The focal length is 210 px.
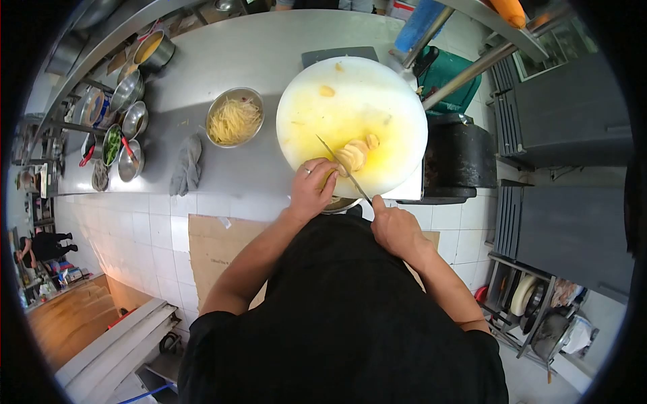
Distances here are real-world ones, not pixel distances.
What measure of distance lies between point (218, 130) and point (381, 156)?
1.379 ft

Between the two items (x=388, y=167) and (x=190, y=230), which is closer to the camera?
(x=388, y=167)

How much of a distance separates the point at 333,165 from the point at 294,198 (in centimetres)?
10.0

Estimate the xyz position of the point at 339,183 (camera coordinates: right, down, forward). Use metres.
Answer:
(0.033, -0.052, 0.450)

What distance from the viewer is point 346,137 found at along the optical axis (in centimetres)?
45.4

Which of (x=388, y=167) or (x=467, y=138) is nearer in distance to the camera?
(x=388, y=167)

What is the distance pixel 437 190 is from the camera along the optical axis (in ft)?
2.098

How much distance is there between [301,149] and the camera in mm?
451

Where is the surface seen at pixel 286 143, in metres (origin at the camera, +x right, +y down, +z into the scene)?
(-0.084, -0.143, 0.447)

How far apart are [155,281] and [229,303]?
5.682ft

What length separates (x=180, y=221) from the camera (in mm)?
1327

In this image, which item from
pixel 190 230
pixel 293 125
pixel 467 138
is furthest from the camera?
pixel 190 230

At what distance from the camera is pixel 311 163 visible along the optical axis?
40.5cm

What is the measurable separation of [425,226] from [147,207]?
86.37 inches

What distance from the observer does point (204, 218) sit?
1.356 metres

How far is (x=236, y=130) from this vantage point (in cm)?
48.3

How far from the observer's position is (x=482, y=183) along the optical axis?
538mm

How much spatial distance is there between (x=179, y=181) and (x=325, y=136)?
0.448 m

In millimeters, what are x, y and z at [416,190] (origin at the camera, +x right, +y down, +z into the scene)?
(271, -50, 567)

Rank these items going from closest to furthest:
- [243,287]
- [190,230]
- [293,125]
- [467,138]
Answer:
[243,287] < [293,125] < [467,138] < [190,230]

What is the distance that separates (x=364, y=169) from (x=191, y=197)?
139.3 cm

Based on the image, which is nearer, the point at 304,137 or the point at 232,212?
the point at 304,137

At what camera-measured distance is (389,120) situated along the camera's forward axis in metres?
0.444
